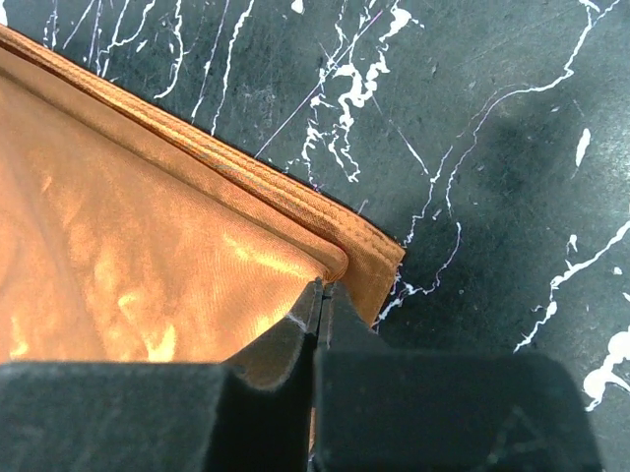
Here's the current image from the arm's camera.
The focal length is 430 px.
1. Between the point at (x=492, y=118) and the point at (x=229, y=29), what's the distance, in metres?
About 0.101 metres.
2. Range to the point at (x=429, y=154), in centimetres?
It's roughly 13.6 centimetres from the lens.
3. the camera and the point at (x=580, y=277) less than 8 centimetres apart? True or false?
False
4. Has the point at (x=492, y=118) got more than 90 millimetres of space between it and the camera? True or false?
True
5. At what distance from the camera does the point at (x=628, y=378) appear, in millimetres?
Its depth is about 122 millimetres.
